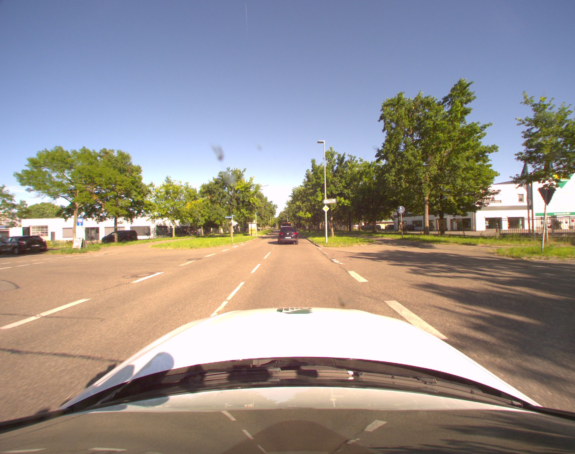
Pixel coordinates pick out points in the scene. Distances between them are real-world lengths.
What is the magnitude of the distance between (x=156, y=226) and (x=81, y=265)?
37.1 m

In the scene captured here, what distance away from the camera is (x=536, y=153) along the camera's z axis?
11614 millimetres

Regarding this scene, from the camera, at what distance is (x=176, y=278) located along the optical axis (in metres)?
6.91

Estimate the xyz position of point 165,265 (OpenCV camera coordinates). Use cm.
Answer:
(-562, 175, 956)

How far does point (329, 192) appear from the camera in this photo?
881 inches

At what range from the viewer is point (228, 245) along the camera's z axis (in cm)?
2110

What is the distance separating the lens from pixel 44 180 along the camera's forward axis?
16057mm

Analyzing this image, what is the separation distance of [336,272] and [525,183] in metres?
11.3

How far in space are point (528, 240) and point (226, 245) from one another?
22277 millimetres

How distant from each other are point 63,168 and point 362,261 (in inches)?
926

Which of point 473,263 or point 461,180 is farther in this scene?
point 461,180

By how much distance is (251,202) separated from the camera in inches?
1105

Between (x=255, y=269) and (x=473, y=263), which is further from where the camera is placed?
(x=473, y=263)

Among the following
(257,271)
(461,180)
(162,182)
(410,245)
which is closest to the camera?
(257,271)

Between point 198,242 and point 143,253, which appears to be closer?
point 143,253

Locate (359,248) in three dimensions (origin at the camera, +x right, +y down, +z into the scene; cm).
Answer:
(472, 154, 1490)

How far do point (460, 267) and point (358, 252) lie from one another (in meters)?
5.70

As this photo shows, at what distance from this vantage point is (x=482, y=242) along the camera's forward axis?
13829mm

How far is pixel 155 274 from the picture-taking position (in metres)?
7.92

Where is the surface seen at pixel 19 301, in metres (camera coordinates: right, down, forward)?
(-6.68, 1.84, 5.29)

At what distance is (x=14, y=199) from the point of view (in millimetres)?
22046

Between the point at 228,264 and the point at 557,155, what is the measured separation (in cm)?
1563

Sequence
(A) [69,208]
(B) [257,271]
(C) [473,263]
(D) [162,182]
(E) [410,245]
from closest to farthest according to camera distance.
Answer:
(B) [257,271], (C) [473,263], (E) [410,245], (A) [69,208], (D) [162,182]
